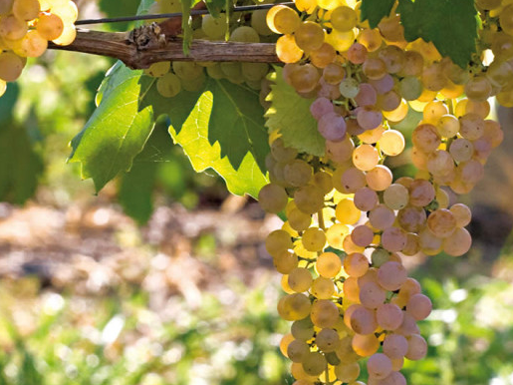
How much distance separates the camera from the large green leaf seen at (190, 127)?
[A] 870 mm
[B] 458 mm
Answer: [A] 870 mm
